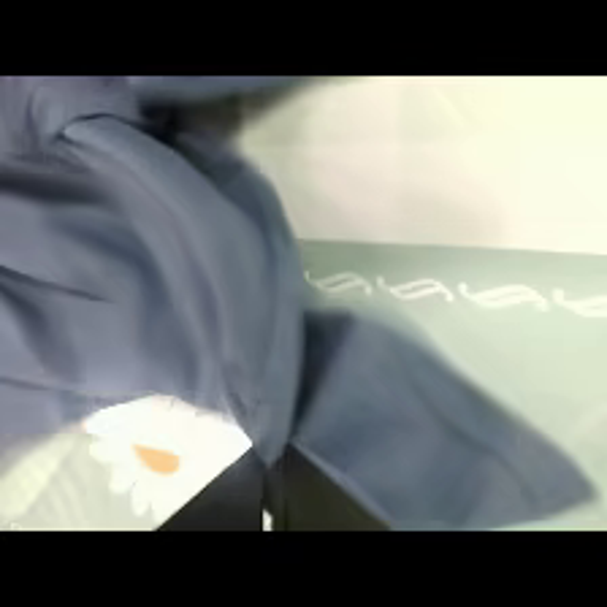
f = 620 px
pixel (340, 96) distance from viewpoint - 10.4 in
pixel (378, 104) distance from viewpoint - 10.2 in
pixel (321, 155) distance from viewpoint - 11.0 in
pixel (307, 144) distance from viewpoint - 11.0 in
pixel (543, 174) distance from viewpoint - 9.4 in
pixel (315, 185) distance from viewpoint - 11.2 in
